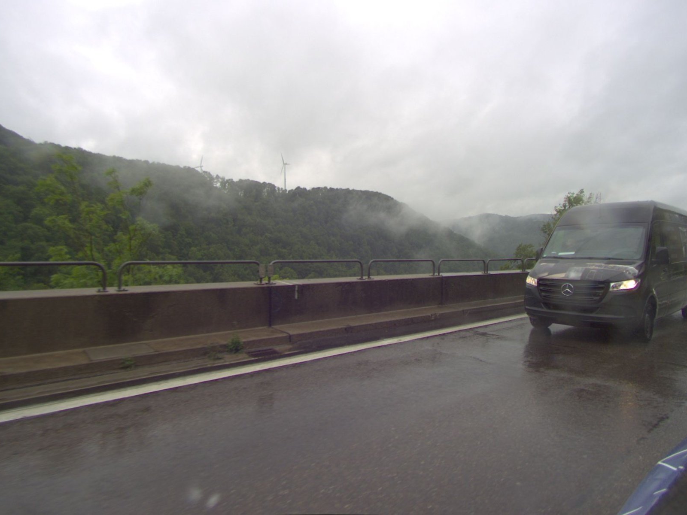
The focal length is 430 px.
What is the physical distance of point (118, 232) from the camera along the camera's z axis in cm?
975

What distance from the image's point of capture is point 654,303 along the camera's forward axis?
7038mm

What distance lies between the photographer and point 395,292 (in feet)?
31.3

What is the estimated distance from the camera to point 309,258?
809 centimetres

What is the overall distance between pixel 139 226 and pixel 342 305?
17.8ft

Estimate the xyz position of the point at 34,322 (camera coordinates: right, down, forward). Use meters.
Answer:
(-3.81, 0.77, 5.14)

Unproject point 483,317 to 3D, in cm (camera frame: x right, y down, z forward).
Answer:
(333, 138, 1027)

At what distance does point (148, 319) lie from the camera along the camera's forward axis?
606 cm

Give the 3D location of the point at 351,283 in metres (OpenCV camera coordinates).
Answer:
(0.16, 0.52, 8.64)

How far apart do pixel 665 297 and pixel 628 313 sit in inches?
48.2

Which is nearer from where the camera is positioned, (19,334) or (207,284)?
(19,334)

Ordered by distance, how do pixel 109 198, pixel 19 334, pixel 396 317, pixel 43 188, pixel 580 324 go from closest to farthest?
pixel 19 334 < pixel 580 324 < pixel 396 317 < pixel 43 188 < pixel 109 198

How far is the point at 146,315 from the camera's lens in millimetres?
6035

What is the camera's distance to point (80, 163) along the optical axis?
10.3 m

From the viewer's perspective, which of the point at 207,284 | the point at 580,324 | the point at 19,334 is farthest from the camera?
the point at 580,324

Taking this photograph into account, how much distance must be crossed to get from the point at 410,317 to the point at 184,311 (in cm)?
460

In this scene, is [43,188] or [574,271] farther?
[43,188]

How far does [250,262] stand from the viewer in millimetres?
7253

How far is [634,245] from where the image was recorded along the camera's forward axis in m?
8.66

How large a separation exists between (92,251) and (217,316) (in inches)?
227

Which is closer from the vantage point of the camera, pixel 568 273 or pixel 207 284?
pixel 207 284

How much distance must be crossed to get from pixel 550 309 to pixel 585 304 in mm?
581

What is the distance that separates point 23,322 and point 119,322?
42.9 inches
